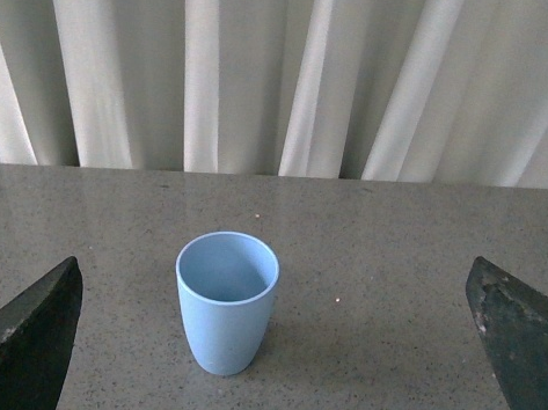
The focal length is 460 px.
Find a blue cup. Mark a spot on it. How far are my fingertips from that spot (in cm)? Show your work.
Where the fingertips would meet: pixel (267, 274), depth ≈ 10.2 cm
Blue cup: pixel (225, 269), depth ≈ 39.4 cm
Forward = object depth − fingertip depth = 39.4 − 10.2 = 29.2 cm
Right of the fingertips ≈ -1.0 cm
Down from the fingertips ≈ 5.7 cm
Total distance = √(forward² + right² + down²) = √(29.2² + (-1.0)² + 5.7²) = 29.8 cm
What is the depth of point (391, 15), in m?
0.56
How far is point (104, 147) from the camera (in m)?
0.64
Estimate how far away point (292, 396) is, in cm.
37.0
